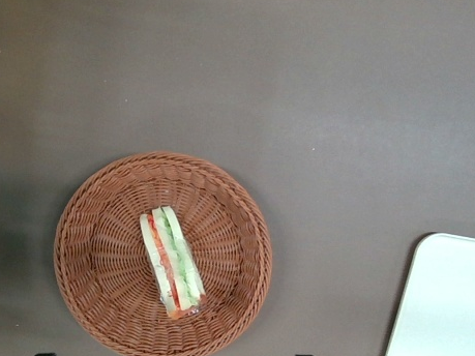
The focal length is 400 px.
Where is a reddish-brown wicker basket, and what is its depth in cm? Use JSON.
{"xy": [102, 277], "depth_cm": 59.0}
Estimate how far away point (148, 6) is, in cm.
52.8
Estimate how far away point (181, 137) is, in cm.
55.9
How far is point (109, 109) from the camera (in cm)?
55.4
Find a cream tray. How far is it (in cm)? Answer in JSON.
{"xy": [470, 330], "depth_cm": 60.5}
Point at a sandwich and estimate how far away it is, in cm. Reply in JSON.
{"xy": [172, 263], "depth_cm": 49.6}
